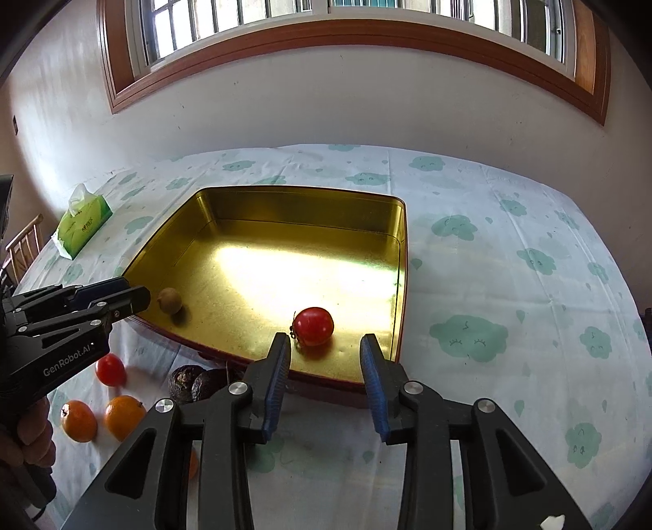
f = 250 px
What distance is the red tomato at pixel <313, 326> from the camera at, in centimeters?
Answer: 16.8 cm
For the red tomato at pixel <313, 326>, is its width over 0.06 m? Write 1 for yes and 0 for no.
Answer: 0
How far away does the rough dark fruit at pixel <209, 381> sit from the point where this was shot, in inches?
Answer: 5.3 in
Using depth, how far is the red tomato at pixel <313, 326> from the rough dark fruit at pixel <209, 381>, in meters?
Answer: 0.079 m
